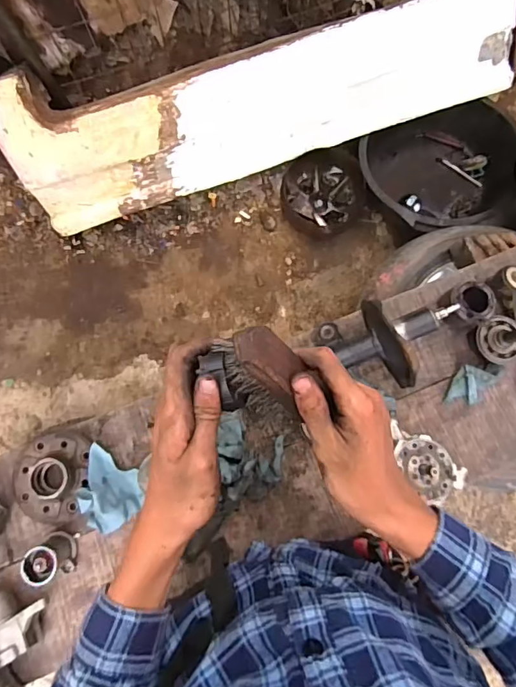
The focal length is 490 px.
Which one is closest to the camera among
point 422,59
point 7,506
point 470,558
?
point 470,558

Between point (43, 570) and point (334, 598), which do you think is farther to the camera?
point (43, 570)

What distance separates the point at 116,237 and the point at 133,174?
0.807 ft

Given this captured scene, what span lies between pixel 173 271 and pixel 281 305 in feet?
1.09

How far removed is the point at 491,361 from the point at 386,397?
18.9cm

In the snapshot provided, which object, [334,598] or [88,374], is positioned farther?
[88,374]

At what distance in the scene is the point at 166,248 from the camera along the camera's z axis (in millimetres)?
1443

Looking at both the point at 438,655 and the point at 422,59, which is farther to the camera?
the point at 422,59

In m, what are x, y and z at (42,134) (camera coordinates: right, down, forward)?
(-0.504, -0.491, 1.077)

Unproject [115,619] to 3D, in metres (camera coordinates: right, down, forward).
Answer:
(-0.094, 0.176, 0.342)

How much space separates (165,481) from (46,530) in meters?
0.61

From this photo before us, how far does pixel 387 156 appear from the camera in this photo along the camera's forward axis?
1.56 meters

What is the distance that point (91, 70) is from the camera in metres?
1.28

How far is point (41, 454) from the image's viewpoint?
832 millimetres

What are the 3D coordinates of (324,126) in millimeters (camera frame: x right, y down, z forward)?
(180, -603, 1301)

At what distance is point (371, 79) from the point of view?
1246 mm

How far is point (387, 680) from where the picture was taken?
0.32m

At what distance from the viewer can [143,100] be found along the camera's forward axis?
1.09 meters

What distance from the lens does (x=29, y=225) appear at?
1394 mm

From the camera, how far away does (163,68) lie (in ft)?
4.42

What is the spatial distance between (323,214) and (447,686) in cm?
126.5

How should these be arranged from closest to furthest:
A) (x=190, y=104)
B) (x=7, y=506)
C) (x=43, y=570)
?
1. (x=43, y=570)
2. (x=7, y=506)
3. (x=190, y=104)

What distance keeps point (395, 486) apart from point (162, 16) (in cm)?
128.4
